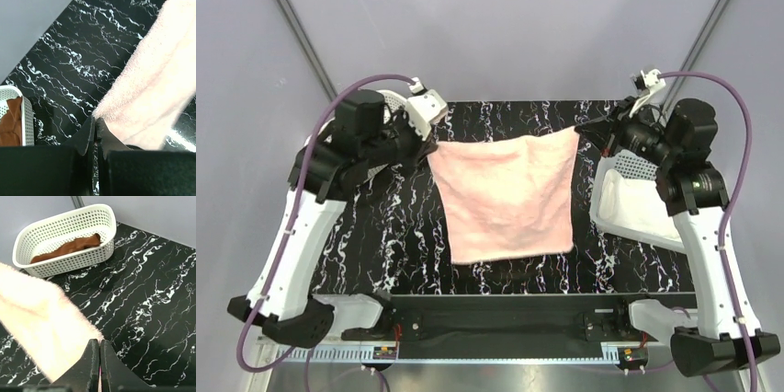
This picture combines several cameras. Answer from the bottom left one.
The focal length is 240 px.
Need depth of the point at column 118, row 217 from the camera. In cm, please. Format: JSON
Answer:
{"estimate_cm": 90.4}
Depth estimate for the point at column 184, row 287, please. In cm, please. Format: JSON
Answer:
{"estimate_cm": 65.0}
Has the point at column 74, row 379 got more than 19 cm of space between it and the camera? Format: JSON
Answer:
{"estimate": false}
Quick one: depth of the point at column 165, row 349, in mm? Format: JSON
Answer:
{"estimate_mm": 556}
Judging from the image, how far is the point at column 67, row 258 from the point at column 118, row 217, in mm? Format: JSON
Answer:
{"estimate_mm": 289}
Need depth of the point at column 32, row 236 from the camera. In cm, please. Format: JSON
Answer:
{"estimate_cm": 91.6}
